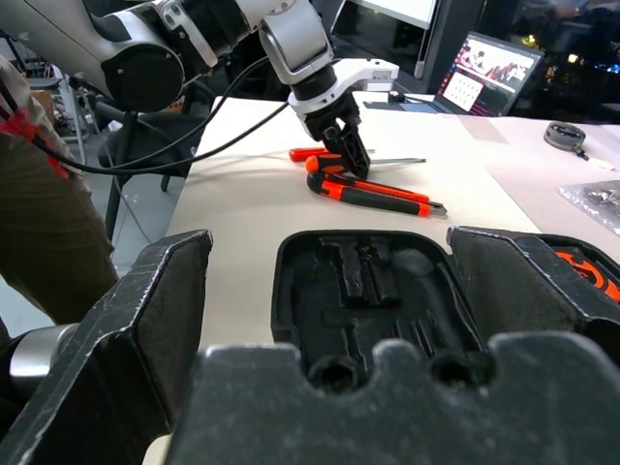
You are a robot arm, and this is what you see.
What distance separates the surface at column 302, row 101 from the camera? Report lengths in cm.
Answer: I'd say 38.6cm.
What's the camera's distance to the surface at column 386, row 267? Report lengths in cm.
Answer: Depth: 30.8cm.
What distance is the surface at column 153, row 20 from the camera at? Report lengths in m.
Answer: Somewhere near 0.305m.
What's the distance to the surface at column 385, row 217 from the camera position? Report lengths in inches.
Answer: It's about 15.8in away.
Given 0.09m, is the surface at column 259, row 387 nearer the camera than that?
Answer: Yes
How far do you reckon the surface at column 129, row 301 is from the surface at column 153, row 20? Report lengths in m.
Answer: Estimated: 0.316m.
